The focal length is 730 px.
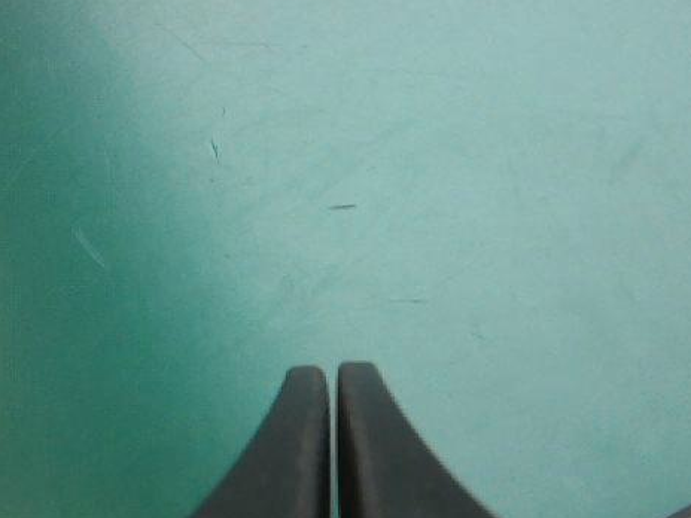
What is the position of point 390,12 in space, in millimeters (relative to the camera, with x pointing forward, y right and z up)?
(273, 17, 92)

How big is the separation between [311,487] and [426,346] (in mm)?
150

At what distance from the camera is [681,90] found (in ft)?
0.85

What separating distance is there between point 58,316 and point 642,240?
188 millimetres

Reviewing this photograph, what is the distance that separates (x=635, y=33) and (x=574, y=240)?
0.09 m

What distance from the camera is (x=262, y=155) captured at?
25.3 centimetres

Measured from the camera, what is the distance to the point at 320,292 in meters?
0.24

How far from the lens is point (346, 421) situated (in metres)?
0.10

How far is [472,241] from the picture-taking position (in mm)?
241

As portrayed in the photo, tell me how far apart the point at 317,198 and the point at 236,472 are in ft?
0.55

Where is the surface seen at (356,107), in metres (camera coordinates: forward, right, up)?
(0.259, 0.004, 0.054)

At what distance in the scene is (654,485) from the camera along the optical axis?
0.21m

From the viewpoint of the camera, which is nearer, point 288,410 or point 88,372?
point 288,410

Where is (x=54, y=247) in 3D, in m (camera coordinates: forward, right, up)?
(0.242, -0.096, 0.004)

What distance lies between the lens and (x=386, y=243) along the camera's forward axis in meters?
0.24

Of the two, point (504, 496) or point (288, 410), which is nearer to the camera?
point (288, 410)

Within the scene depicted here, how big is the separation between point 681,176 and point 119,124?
192 millimetres

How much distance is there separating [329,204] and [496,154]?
6.0cm

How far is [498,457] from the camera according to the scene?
0.716ft

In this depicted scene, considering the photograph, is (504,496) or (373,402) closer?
(373,402)

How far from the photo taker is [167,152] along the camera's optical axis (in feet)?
0.83
